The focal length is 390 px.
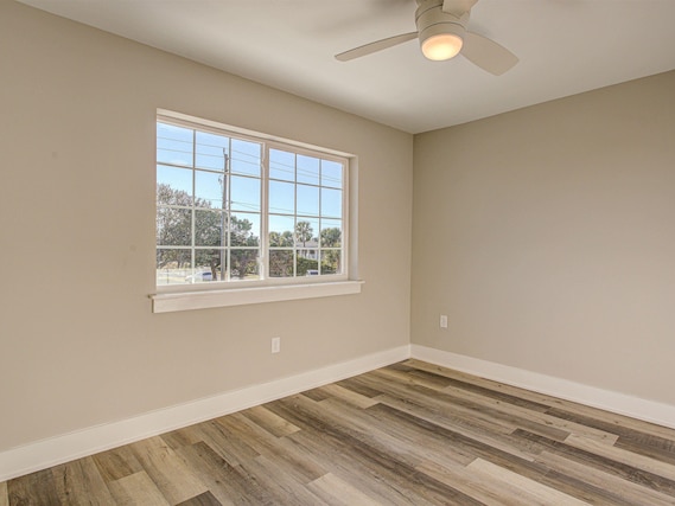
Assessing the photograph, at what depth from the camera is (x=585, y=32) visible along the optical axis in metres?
2.20

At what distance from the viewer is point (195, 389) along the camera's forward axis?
2.63 metres

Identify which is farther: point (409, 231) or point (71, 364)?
point (409, 231)

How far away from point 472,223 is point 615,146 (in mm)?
1248

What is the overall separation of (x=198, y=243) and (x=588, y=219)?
2.94 meters

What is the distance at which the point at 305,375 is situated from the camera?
3.25m

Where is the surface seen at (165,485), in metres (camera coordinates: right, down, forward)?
(-0.86, 1.16, 1.95)

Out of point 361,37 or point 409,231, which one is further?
point 409,231

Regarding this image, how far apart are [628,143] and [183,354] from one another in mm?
3468

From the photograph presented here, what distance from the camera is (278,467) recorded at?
212 centimetres

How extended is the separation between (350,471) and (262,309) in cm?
132

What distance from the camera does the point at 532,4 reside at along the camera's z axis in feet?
6.40

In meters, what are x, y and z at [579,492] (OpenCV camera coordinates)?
(1.19, 1.18, 1.93)

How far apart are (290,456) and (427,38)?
2.29 metres

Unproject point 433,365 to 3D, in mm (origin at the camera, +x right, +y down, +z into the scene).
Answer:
(974, 1143, 3969)

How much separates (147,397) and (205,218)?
1211mm

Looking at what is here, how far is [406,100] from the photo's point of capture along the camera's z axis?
3241 mm

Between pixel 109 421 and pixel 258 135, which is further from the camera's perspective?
pixel 258 135

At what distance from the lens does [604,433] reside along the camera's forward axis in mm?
2550

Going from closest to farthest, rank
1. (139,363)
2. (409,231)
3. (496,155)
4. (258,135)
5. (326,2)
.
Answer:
1. (326,2)
2. (139,363)
3. (258,135)
4. (496,155)
5. (409,231)

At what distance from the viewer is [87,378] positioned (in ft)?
7.23

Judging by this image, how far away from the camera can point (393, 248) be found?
4052mm

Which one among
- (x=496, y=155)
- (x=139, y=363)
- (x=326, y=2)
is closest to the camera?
(x=326, y=2)
